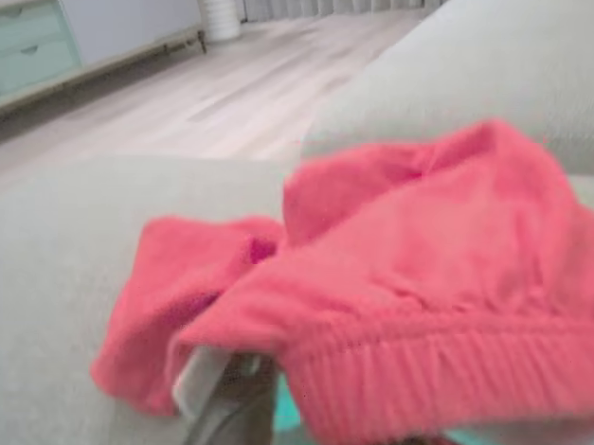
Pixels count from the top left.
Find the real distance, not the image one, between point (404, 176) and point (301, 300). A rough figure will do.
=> Around 0.08 metres.
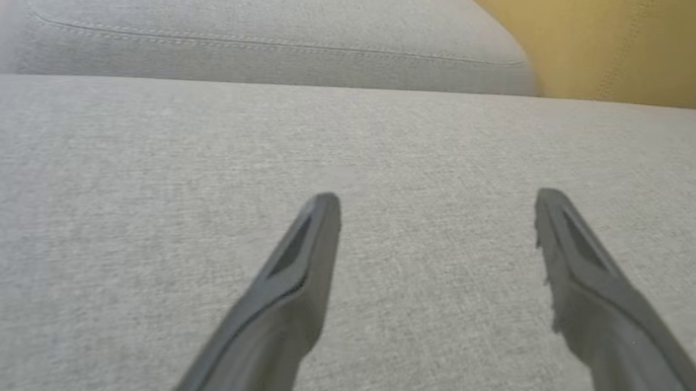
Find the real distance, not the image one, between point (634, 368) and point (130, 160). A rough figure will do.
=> Around 0.21 metres.
